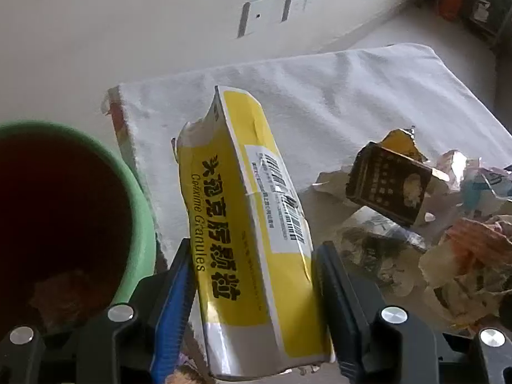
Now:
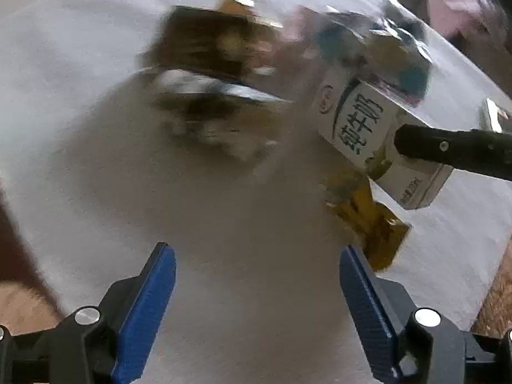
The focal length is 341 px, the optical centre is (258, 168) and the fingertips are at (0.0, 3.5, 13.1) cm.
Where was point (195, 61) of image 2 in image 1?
[383, 202]
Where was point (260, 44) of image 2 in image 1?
[431, 193]
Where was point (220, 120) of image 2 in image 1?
[391, 259]
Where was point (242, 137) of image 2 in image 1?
[405, 277]
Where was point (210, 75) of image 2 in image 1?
[393, 218]
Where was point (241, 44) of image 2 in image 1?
[419, 192]
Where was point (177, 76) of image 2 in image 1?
[369, 215]
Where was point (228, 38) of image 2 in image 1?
[411, 185]
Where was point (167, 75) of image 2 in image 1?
[360, 211]
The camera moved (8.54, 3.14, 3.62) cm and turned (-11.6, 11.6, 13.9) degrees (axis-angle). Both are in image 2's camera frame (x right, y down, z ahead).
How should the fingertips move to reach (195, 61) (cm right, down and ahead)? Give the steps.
Match in image 1: (383, 202)
Lens distortion: too large to triangulate
Depth ≈ 22.9 cm
Right of the camera ≈ -4.4 cm
Down from the camera ≈ -7.5 cm
From the fingertips = (right, down, depth) - fingertips = (-4.4, -7.5, 22.9) - (0.0, 3.5, 13.1) = (-4.4, -11.0, 9.8) cm
Between the fingers? no
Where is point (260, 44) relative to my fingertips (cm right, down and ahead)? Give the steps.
Match in image 1: (431, 193)
Lens distortion: too large to triangulate
Depth ≈ 24.7 cm
Right of the camera ≈ 0.2 cm
Down from the camera ≈ -9.4 cm
From the fingertips = (right, down, depth) - fingertips = (0.2, -9.4, 24.7) - (0.0, 3.5, 13.1) = (0.2, -12.9, 11.6) cm
Between the fingers? no
